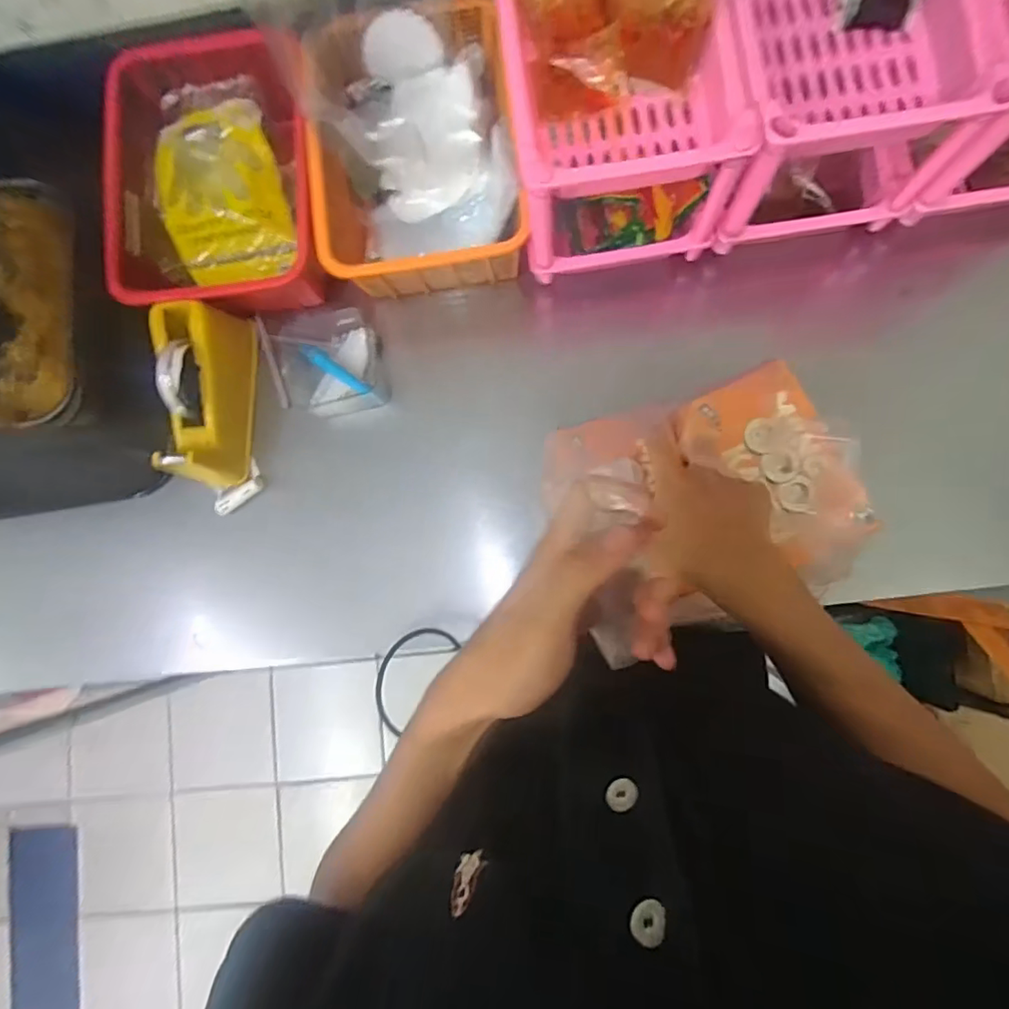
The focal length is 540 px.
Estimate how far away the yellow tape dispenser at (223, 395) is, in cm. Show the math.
Endpoints: (203, 303), (203, 485)
Real size ≈ 20.6 cm
Size in the image = 485 - 303 = 182 px
Distance from the camera = focal length * real size / size in the image = 540 * 20.6 / 182 = 61.1 cm
